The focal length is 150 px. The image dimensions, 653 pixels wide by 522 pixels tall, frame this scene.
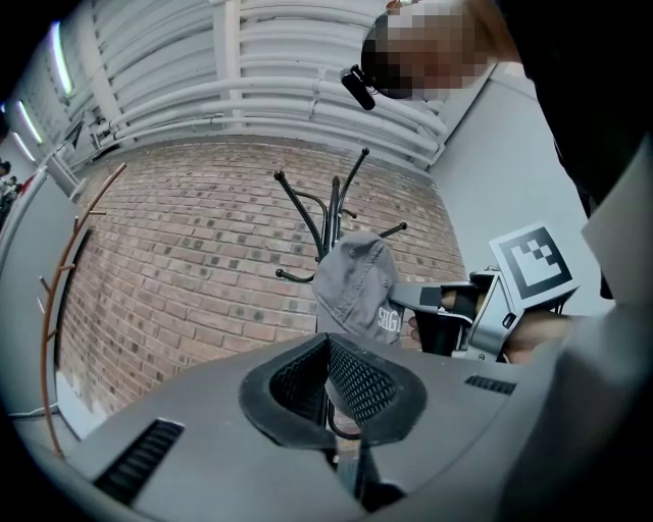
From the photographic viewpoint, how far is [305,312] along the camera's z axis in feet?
1.808

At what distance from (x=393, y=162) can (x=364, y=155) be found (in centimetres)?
110.4

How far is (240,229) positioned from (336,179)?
0.465 meters

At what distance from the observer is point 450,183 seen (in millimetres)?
1021

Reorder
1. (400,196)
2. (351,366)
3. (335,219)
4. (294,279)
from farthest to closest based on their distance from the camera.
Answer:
(400,196) → (335,219) → (294,279) → (351,366)

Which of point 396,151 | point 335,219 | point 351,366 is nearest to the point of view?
point 351,366

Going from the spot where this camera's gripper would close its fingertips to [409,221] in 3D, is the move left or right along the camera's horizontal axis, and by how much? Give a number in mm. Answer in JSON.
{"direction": "right", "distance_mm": 515}

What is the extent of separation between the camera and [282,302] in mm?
550

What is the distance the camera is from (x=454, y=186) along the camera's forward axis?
38.56 inches

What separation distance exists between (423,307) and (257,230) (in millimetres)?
676

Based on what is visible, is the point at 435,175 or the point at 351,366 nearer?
the point at 351,366

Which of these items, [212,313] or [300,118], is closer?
[212,313]

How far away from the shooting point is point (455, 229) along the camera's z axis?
3.123 feet

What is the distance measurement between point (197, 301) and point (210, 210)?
448mm

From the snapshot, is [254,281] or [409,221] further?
[409,221]

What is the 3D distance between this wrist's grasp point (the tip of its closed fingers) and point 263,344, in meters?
0.493

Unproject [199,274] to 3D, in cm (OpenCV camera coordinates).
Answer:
(-50.9, 6.6, 52.1)

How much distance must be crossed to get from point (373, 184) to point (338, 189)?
0.630 m

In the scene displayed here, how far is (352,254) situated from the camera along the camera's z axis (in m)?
0.190

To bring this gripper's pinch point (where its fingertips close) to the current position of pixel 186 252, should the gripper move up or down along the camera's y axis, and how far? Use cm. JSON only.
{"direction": "up", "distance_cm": 8.1}

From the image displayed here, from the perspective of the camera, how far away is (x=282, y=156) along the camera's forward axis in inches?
36.20

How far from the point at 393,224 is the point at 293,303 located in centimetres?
68.1

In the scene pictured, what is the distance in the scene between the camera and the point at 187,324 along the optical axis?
1.427 ft

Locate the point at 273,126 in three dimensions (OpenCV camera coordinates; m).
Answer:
(-0.418, -1.077, 0.996)

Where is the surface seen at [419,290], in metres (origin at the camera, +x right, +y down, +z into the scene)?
(0.101, 0.034, 0.148)

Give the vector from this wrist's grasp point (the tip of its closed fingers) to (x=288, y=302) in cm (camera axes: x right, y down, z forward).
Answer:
(-14.6, 11.1, 44.5)

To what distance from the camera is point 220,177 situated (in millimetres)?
751
